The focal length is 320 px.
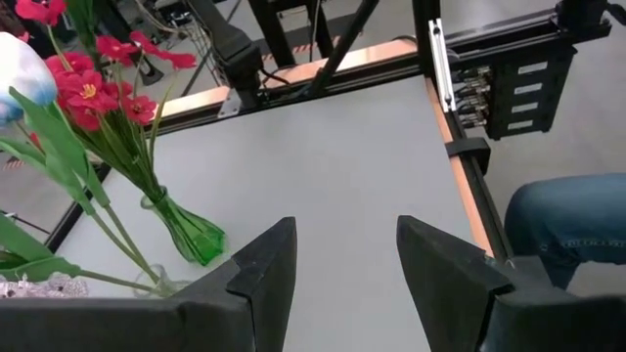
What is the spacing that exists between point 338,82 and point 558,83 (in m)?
0.413

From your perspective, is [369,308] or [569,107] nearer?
[369,308]

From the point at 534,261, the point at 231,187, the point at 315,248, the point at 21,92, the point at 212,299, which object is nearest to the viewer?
the point at 212,299

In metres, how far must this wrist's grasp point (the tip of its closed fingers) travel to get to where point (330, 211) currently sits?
0.349

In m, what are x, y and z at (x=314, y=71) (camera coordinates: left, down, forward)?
(0.003, -0.248, 0.731)

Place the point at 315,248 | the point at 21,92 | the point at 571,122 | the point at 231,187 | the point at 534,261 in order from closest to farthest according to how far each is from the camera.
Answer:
the point at 21,92 → the point at 534,261 → the point at 315,248 → the point at 231,187 → the point at 571,122

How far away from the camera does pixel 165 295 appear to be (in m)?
0.352

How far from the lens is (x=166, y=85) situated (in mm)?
3424

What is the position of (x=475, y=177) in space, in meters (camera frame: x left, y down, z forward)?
(-0.217, -0.002, 0.428)

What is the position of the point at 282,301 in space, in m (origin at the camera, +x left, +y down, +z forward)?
(0.009, 0.032, 0.083)

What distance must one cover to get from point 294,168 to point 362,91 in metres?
0.222

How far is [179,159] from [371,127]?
1.321ft

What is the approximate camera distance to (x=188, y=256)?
45.4cm

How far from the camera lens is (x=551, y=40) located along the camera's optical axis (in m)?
0.543

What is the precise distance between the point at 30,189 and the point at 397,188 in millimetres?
3535

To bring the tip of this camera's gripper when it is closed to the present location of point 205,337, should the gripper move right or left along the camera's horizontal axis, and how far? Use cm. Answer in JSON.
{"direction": "left", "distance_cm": 2.5}

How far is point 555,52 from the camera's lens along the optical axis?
0.552m

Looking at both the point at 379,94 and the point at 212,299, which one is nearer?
the point at 212,299

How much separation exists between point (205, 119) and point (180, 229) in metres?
0.369

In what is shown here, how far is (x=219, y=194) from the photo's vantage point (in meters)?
0.554

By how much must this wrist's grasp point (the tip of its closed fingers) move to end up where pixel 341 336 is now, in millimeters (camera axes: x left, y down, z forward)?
(-18, 151, 232)

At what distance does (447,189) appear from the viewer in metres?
0.423

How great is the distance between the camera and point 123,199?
629 millimetres

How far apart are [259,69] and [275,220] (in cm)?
33.2

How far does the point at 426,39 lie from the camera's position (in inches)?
21.79

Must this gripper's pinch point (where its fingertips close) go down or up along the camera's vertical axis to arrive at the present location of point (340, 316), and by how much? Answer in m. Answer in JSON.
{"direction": "down", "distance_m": 0.136}

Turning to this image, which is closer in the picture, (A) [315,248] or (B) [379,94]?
(A) [315,248]
